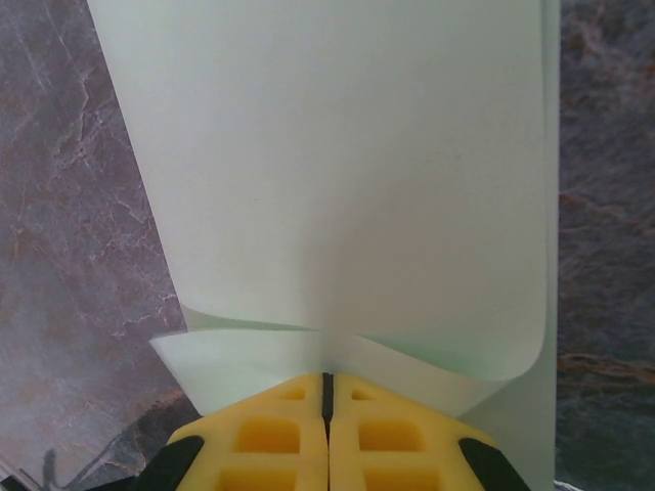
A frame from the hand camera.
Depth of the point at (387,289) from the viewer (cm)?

It's roughly 7.7 centimeters from the lens.

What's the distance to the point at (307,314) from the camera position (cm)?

9.2 centimeters, roughly.

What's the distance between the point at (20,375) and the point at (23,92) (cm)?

21.0 centimeters or so.

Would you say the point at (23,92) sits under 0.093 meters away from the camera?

no

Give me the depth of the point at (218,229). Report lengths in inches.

3.9 inches or so.

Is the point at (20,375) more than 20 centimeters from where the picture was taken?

yes

